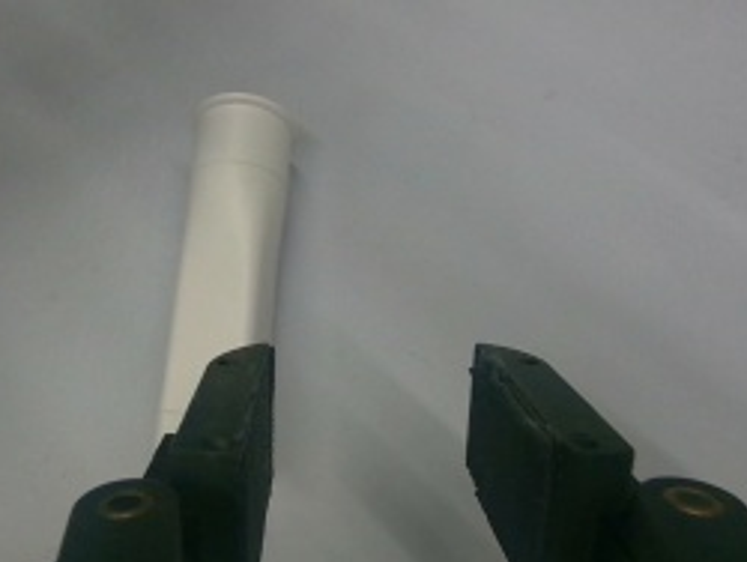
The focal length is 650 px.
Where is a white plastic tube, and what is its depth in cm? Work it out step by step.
Location: (222, 318)
Opposite edges: (179, 263), (274, 275)
Size in the image = sqrt((274 - 179)**2 + (275 - 263)**2) = 96 px
Actual size ~ 2.1 cm
Distance from the camera = focal length * actual size / size in the image = 650 * 2.1 / 96 = 14.2 cm
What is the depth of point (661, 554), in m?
0.060
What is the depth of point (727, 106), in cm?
15.2
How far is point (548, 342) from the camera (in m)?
0.143
